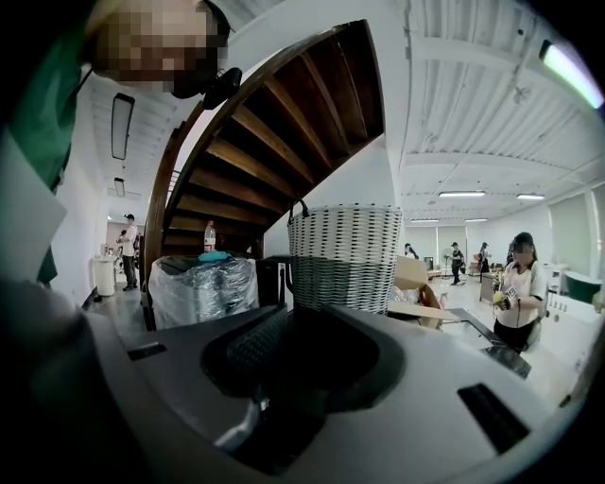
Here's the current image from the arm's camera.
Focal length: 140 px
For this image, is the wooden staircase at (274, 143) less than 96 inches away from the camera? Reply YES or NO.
YES
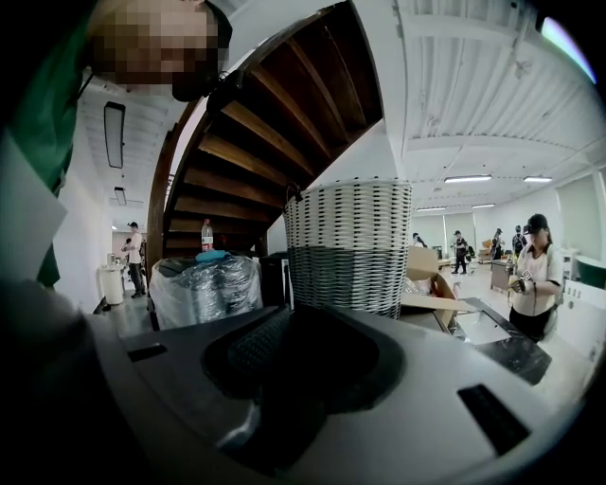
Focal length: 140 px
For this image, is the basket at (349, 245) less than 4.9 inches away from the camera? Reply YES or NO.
NO
